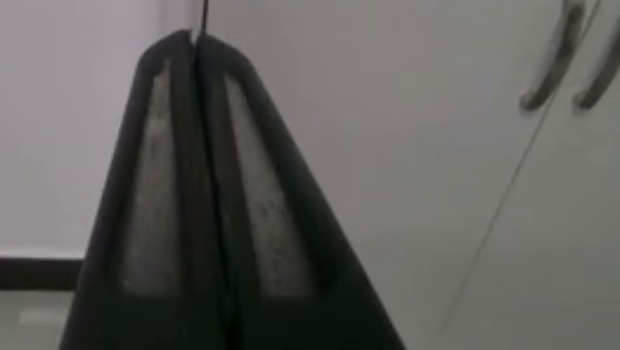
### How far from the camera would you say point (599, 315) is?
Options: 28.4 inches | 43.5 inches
28.4 inches

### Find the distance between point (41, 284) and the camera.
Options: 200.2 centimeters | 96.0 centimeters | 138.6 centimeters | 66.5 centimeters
96.0 centimeters

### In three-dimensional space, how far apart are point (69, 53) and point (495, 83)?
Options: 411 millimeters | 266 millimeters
411 millimeters

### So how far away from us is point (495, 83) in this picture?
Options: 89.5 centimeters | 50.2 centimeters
50.2 centimeters

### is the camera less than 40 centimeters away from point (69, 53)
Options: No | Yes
No

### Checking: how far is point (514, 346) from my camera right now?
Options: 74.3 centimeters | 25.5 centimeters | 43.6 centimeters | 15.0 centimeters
74.3 centimeters

